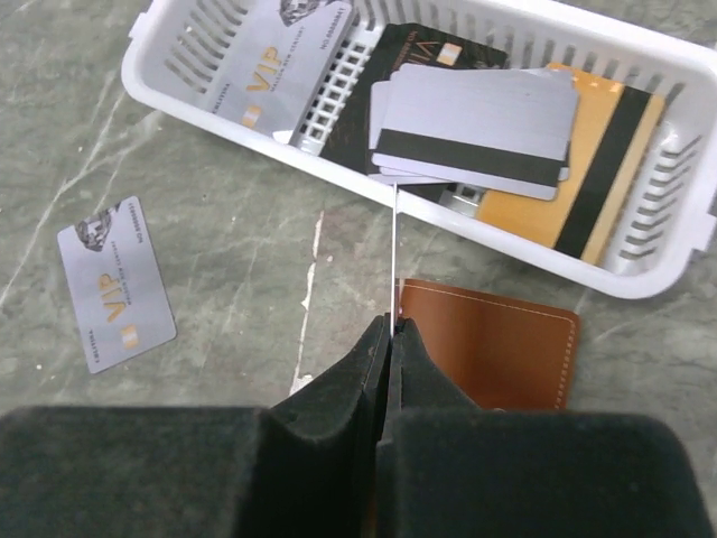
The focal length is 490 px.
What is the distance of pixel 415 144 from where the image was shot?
0.742ft

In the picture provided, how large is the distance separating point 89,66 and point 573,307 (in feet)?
1.03

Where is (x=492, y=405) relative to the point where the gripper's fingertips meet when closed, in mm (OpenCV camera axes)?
(46, 40, 53)

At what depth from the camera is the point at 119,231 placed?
0.939 ft

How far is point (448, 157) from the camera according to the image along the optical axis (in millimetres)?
220

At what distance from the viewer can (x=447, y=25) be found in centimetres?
23.5

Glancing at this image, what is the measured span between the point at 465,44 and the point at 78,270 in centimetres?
24.2

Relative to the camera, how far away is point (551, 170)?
20.6cm

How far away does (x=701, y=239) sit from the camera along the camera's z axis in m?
0.17

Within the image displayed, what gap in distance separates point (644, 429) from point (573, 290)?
0.20 m

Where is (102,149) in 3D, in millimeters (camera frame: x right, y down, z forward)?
(-148, -70, 300)

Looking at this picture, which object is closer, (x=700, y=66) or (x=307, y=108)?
(x=700, y=66)

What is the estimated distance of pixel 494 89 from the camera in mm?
220

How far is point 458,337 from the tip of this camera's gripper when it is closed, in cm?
7.0

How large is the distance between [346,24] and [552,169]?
0.444 ft

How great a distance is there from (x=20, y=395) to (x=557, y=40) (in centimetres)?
33.1

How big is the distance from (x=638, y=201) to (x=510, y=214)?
0.196ft

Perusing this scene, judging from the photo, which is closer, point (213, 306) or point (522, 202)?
point (522, 202)

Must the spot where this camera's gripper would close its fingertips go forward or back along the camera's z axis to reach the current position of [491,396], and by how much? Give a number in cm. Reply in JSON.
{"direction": "forward", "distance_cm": 5.4}

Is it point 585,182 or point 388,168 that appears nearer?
point 585,182

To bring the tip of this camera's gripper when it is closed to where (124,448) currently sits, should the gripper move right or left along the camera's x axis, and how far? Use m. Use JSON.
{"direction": "left", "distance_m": 0.027}

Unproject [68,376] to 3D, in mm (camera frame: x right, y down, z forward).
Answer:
(-155, 58, 281)

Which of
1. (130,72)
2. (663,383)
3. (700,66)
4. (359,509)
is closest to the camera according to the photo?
(359,509)

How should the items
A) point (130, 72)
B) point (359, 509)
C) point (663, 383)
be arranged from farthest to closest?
point (130, 72) > point (663, 383) > point (359, 509)

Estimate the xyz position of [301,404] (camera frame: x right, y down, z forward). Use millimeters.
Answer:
(-9, 23, 83)

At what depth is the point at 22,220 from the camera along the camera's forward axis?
1.007ft

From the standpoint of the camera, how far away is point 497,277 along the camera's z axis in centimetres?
22.5
